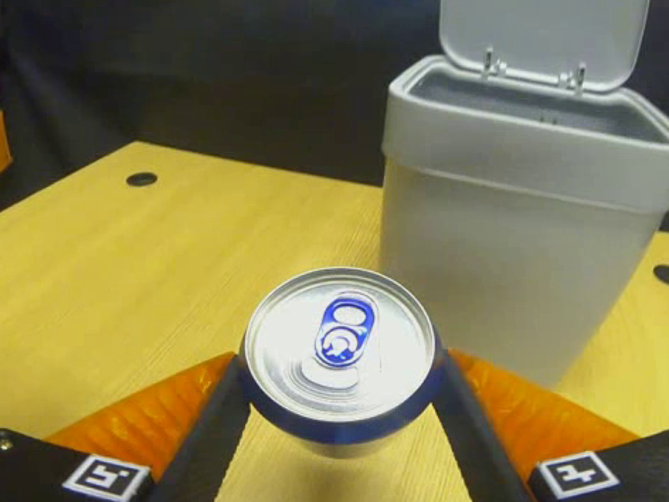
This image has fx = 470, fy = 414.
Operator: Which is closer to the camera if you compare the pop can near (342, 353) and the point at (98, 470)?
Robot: point at (98, 470)
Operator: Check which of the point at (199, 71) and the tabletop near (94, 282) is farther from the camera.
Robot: point at (199, 71)
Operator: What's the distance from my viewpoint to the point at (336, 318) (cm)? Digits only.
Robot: 14.6
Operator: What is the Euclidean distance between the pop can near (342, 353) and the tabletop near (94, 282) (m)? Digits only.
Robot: 0.436
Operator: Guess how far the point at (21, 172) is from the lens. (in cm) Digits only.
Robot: 82.0
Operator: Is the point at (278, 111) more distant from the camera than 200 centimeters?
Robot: No.
